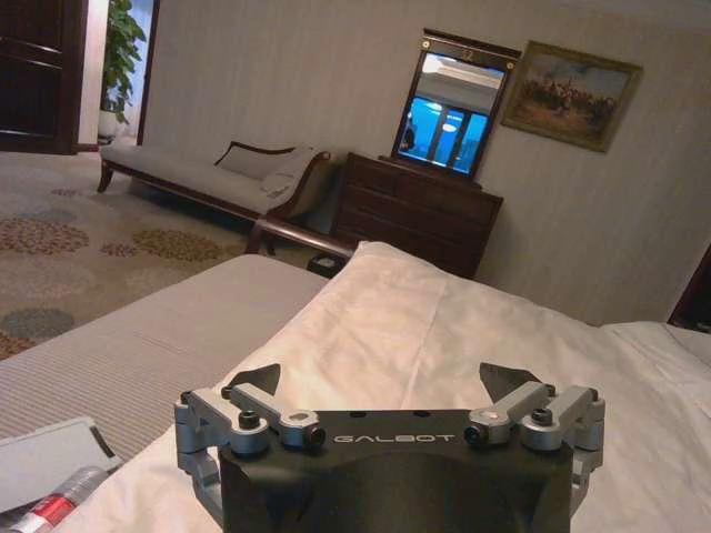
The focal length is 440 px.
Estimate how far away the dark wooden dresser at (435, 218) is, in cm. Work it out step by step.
Actual span ~ 113.3 cm
Opposite edges: (340, 190), (488, 235)
Span in the image = sqrt((488 - 340)**2 + (235 - 190)**2) = 155 px
Depth = focal length * actual span / span in the image = 440 * 113.3 / 155 = 321.6 cm
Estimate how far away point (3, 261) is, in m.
2.098
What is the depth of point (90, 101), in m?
4.392
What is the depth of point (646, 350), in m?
1.478
